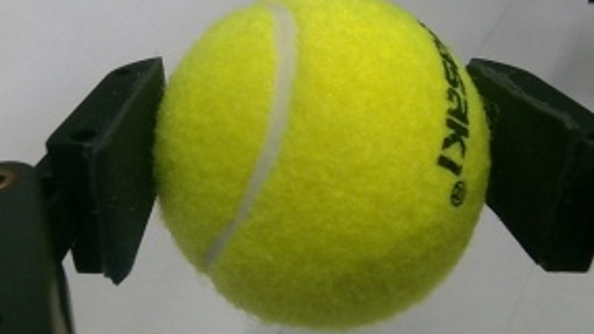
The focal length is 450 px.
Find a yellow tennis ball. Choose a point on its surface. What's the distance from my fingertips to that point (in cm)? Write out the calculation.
Where the fingertips would meet: pixel (305, 110), depth ≈ 10.8 cm
Yellow tennis ball: pixel (319, 153), depth ≈ 5.8 cm
Ahead = object depth − fingertip depth = 5.8 − 10.8 = -5.0 cm
Right of the fingertips ≈ 0.0 cm
Down from the fingertips ≈ 0.8 cm
Distance = √(ahead² + right² + down²) = √((-5.0)² + 0.0² + 0.8²) = 5.1 cm
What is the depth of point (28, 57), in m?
0.281
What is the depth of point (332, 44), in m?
0.062
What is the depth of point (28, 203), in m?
0.066
